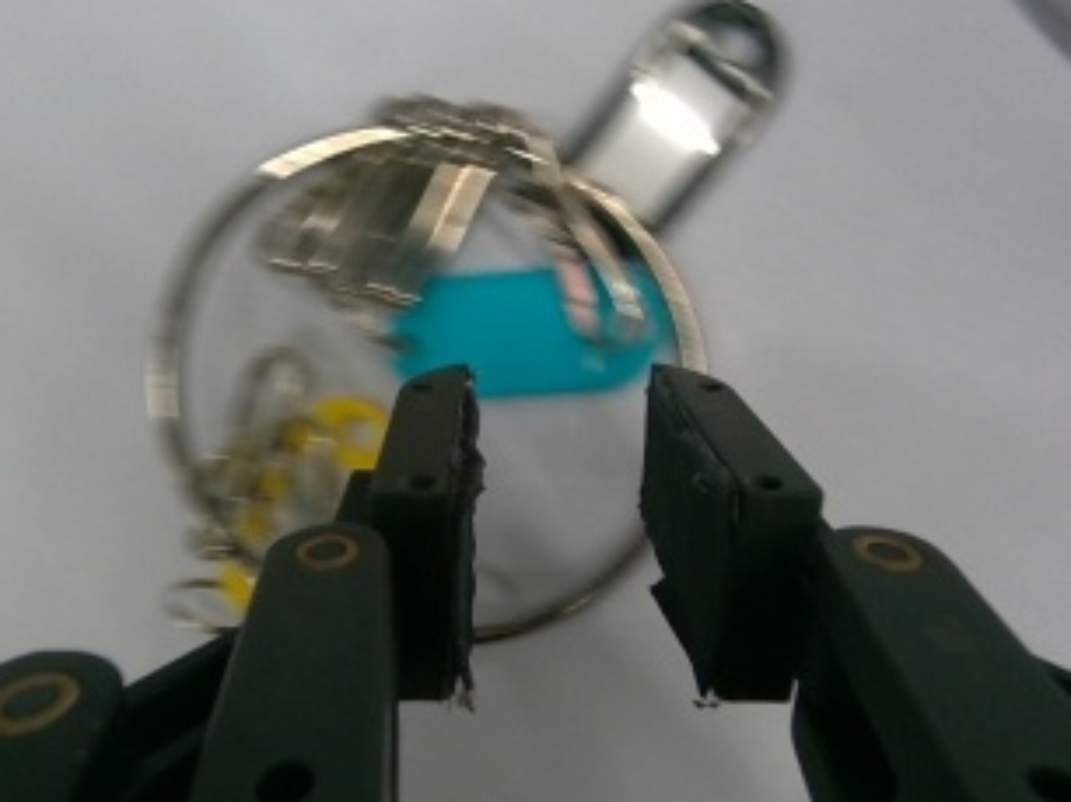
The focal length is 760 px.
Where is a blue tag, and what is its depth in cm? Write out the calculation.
Position in the image: (488, 323)
Edge pixels: (528, 270), (535, 393)
Size in the image = √((535 - 528)² + (393 - 270)²) = 123 px
True size ≈ 2.1 cm
Depth = focal length · true size / size in the image = 760 · 2.1 / 123 = 13.0 cm
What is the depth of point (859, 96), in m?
0.124
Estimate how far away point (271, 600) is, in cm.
6.2
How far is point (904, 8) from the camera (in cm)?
12.2
